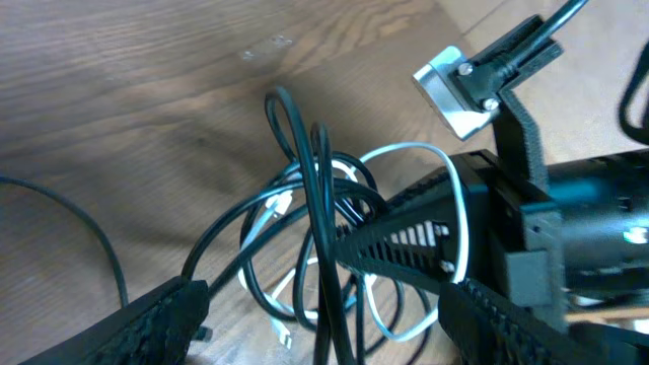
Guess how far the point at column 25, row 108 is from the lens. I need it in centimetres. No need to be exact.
24 cm or so.
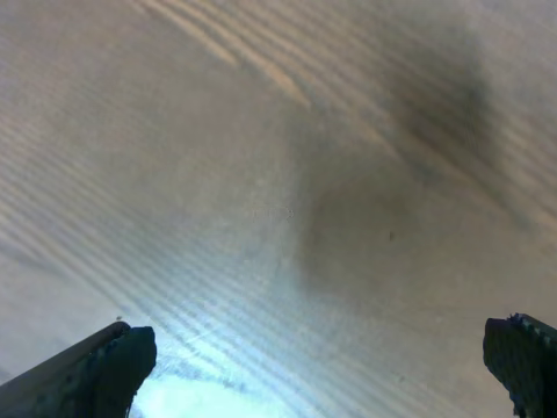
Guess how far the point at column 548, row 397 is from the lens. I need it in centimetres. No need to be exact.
7 cm or so.
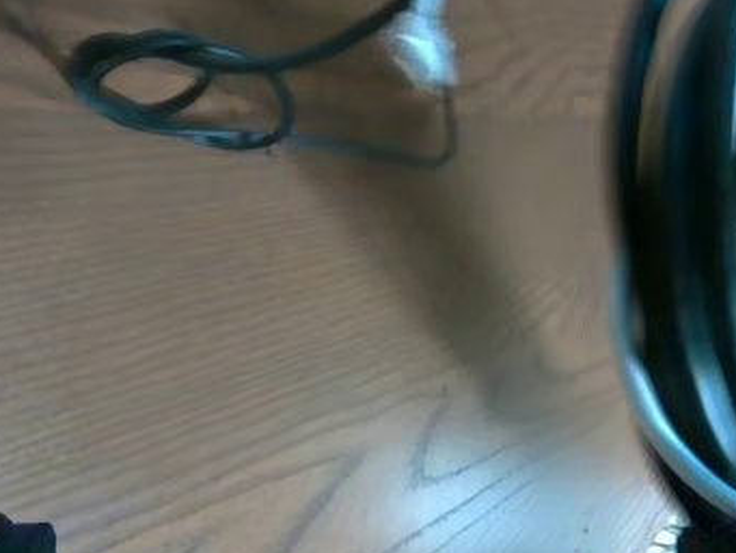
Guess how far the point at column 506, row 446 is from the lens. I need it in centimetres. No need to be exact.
50 cm or so.
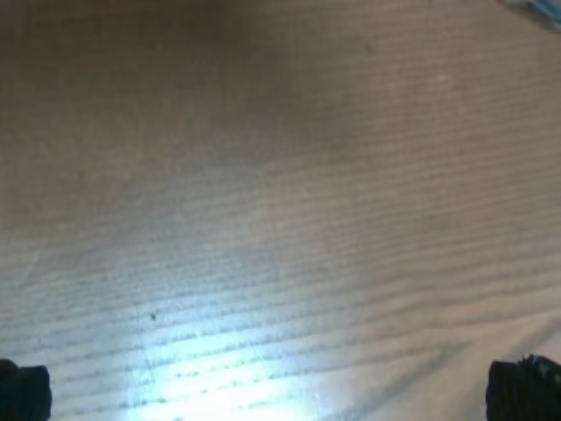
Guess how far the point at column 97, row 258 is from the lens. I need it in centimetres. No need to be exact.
19 cm or so.
